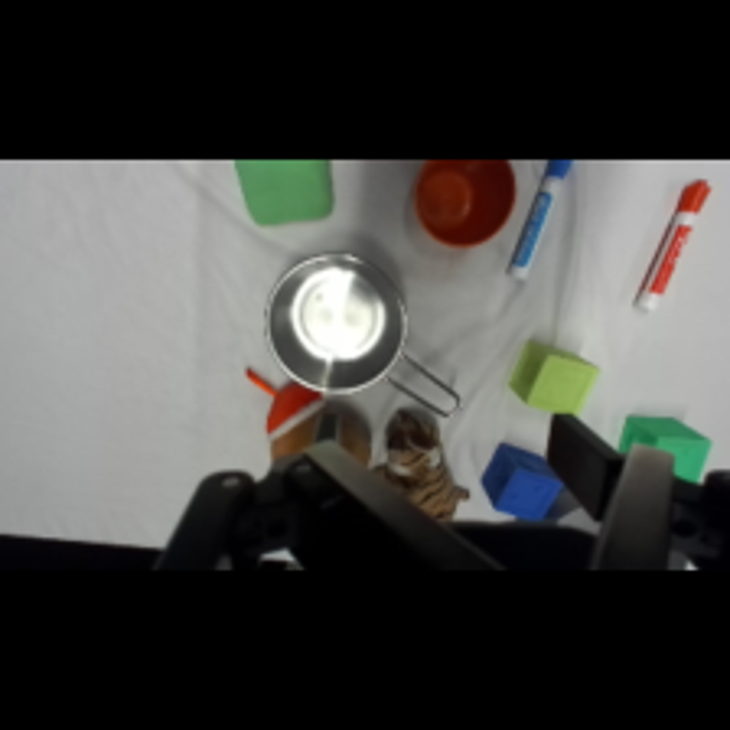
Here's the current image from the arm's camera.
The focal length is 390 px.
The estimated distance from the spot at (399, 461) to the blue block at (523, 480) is 5.2 inches.
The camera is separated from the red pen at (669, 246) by 14.8 inches.
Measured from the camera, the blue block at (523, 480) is 16.3 inches away.
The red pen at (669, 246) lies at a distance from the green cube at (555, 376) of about 6.5 inches.
